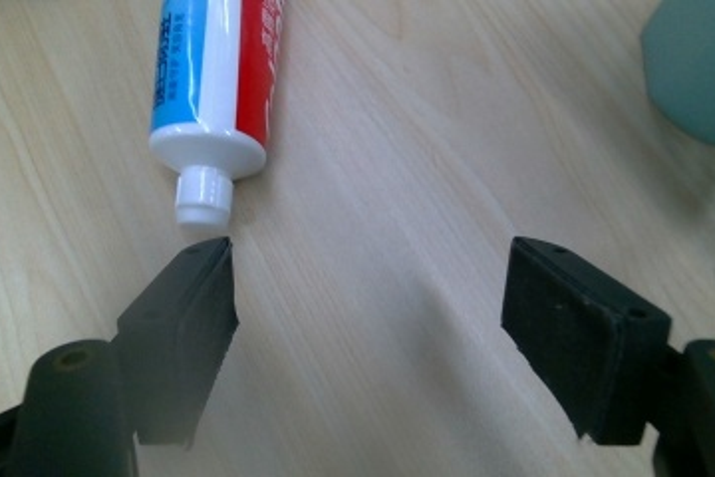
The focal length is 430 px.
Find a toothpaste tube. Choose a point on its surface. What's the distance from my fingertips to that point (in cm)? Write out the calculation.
Where the fingertips would meet: at (365, 263), depth: about 11.2 cm
Toothpaste tube: at (219, 34), depth: about 14.0 cm
Forward = object depth - fingertip depth = 14.0 - 11.2 = 2.8 cm
Right of the fingertips: about -4.5 cm
Down from the fingertips: about -7.3 cm
Total distance = sqrt(forward^2 + right^2 + down^2) = sqrt(2.8^2 + (-4.5)^2 + (-7.3)^2) = 9.0 cm
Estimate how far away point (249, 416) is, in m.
0.14
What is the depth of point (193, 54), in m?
0.14
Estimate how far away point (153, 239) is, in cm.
15.9
